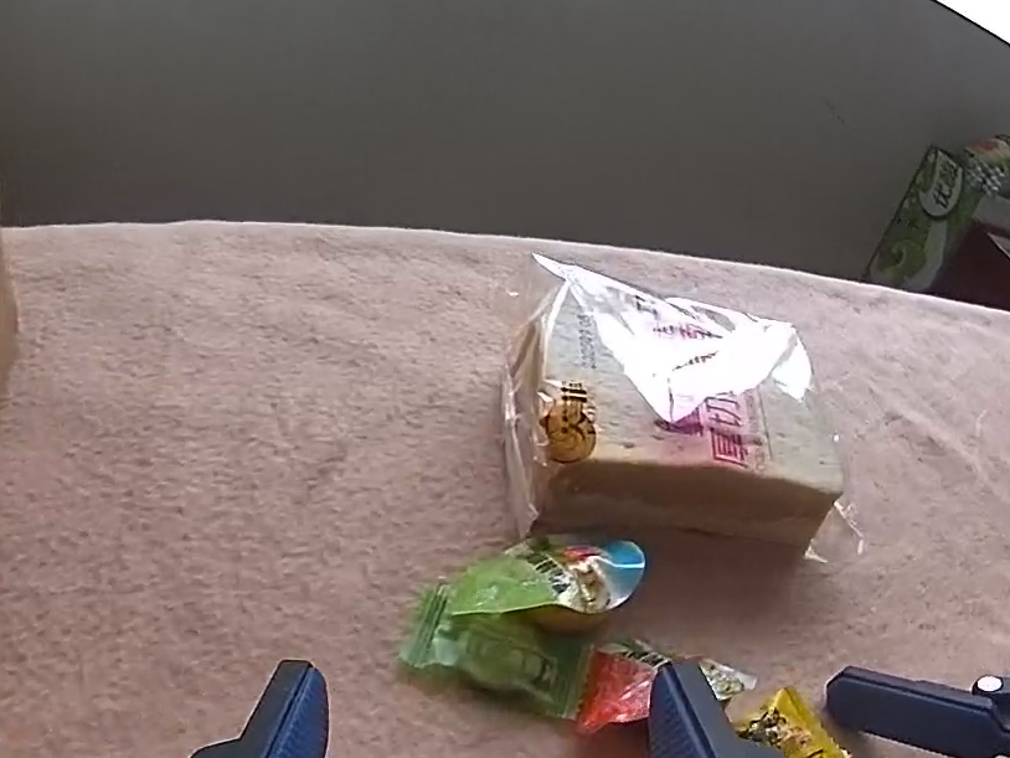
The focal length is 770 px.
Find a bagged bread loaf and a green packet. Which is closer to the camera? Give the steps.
Bagged bread loaf: pixel (644, 413), depth ≈ 21.8 cm
Green packet: pixel (514, 660), depth ≈ 19.1 cm
Compare the depths: 19.1 < 21.8
Closer: green packet
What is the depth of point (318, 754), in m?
0.114
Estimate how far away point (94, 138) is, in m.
0.626
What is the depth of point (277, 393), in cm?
24.3
